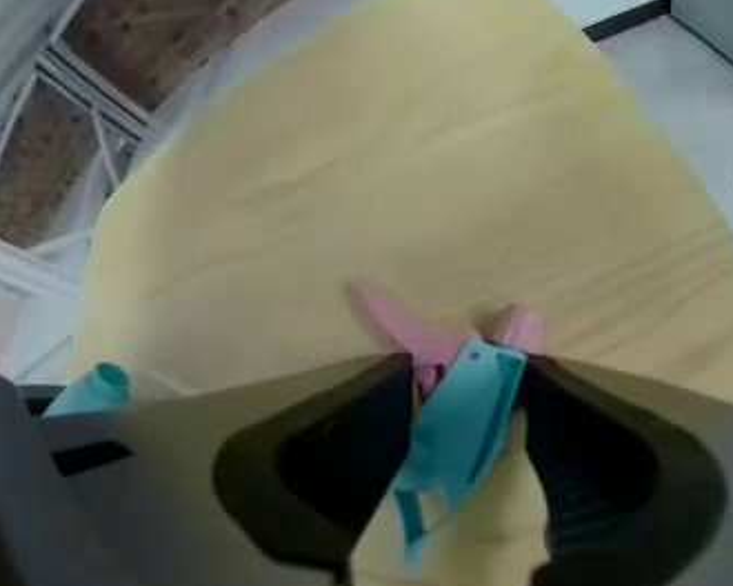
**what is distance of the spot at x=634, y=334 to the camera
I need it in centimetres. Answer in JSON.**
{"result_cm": 8.6}

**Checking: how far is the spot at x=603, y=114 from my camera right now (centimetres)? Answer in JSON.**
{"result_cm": 9.8}

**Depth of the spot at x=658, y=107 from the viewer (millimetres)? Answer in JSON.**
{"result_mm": 617}

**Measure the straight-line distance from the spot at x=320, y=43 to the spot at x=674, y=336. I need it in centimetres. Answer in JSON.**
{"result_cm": 31.0}

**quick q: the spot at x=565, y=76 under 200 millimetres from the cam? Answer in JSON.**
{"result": true}

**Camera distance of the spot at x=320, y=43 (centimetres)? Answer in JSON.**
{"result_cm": 23.8}

